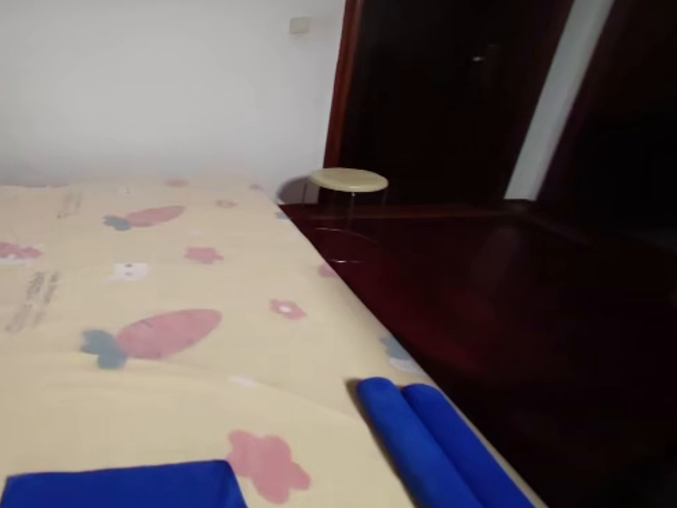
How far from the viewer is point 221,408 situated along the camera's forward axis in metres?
0.751

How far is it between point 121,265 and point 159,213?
1.194 ft

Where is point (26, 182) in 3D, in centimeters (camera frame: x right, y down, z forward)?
(-111.2, -30.4, 138.3)

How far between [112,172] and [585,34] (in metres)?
2.357

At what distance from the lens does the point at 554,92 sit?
2833mm

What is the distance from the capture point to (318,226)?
8.535 feet

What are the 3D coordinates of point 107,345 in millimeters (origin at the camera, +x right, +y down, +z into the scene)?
(-400, 251, 805)

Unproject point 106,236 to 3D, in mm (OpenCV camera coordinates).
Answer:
(-606, -25, 1156)

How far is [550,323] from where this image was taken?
2.117m

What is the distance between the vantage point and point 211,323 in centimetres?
92.5

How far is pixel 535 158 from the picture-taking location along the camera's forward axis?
316.4 centimetres

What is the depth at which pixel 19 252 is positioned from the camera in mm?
999

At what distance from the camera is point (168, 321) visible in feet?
2.969

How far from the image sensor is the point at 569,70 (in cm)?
269.9
